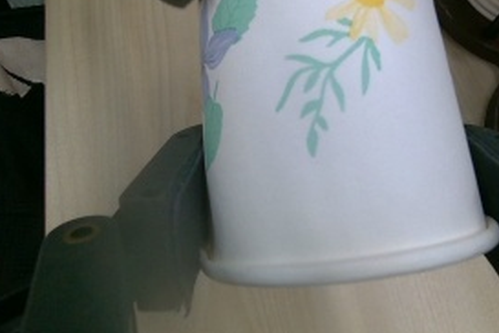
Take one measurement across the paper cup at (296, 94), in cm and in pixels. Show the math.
Actual size ≈ 4.1 cm
Edge pixels: (205, 96), (454, 93)
Size in pixels = √((454 − 205)² + (96 − 93)²) = 249 px
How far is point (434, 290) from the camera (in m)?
0.175
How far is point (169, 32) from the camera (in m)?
0.215
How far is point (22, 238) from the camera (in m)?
0.226
